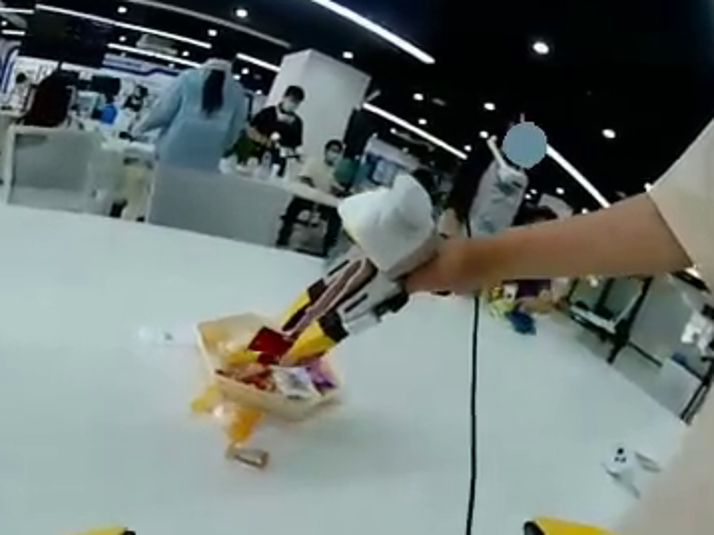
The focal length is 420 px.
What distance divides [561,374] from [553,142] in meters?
5.123

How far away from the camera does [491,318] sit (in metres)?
1.485

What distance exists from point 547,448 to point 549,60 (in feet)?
13.790

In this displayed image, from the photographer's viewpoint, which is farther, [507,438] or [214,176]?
[214,176]

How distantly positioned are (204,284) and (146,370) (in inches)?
13.30

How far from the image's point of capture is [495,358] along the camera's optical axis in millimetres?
1034

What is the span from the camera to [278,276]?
0.993 metres

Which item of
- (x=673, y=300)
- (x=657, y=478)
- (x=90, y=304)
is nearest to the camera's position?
(x=90, y=304)

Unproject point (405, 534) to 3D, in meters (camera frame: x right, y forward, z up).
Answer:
(0.054, 0.356, -0.259)

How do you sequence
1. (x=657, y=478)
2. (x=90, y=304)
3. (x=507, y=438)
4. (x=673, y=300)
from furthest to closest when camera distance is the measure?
(x=673, y=300)
(x=657, y=478)
(x=507, y=438)
(x=90, y=304)

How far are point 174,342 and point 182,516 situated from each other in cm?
29.6

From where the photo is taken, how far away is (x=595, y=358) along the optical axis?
5.480 ft

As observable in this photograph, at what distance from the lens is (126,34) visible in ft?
17.410

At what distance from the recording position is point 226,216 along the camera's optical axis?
1.295 metres

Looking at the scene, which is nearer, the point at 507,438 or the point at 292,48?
the point at 507,438

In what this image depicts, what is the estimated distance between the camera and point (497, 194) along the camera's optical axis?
182.7cm

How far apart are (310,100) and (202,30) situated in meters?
2.191

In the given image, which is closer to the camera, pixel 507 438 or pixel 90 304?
pixel 90 304

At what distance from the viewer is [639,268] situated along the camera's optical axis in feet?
1.066

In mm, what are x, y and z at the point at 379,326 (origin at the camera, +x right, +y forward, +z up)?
(51, 925, -129)

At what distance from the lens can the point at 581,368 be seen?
4.399 feet

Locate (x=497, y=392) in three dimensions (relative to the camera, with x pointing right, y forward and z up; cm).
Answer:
(29.5, 81.5, -24.8)

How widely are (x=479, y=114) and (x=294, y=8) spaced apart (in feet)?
9.417
